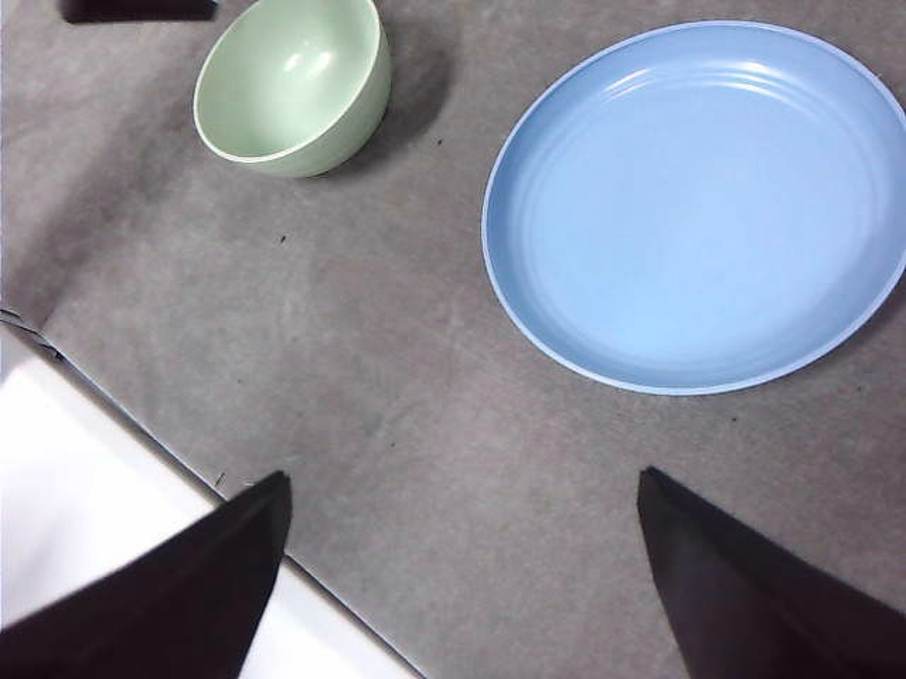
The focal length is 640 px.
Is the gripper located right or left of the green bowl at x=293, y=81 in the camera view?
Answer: right
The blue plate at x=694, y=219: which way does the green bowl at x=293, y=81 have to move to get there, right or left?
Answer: right
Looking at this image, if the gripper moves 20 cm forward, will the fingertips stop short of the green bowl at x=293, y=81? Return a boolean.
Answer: true
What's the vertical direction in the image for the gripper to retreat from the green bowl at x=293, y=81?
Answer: down
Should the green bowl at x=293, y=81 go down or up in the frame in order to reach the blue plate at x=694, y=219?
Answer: down
